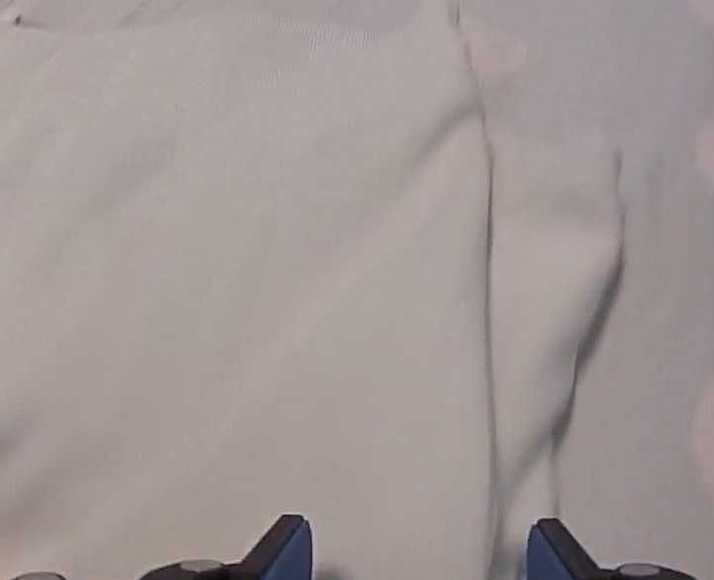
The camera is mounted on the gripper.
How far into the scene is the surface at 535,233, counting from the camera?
31.3 cm.
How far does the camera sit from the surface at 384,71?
38.6 cm.
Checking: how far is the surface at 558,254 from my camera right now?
30.5 cm.
